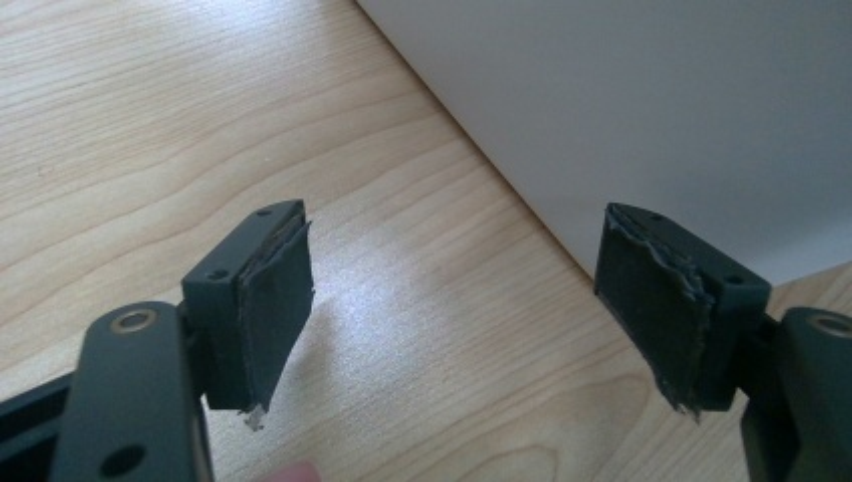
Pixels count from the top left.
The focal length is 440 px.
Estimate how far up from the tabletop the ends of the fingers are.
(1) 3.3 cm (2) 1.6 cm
1
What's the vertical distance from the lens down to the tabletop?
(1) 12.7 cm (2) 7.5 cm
1
